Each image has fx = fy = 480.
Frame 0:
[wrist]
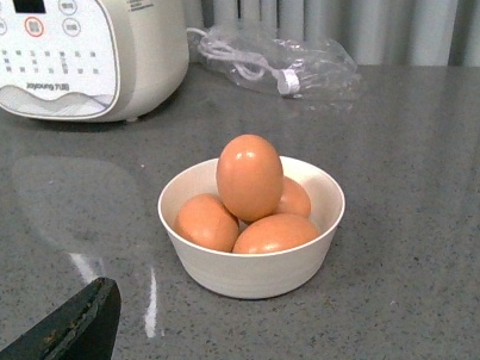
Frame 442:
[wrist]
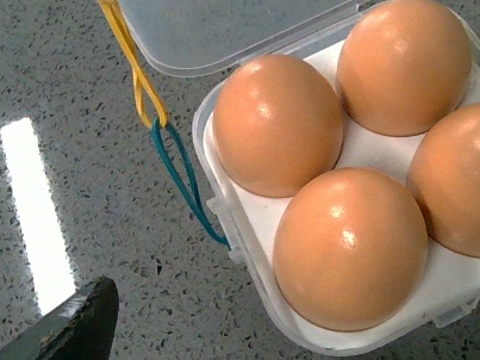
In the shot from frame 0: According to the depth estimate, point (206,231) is 0.291 m from the camera.
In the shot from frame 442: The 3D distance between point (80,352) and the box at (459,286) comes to 0.101 m.
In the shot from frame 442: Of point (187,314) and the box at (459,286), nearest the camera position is the box at (459,286).
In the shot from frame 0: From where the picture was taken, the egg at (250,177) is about 0.283 m away.
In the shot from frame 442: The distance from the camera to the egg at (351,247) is 0.116 m.
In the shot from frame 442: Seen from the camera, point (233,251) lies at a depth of 0.145 m.
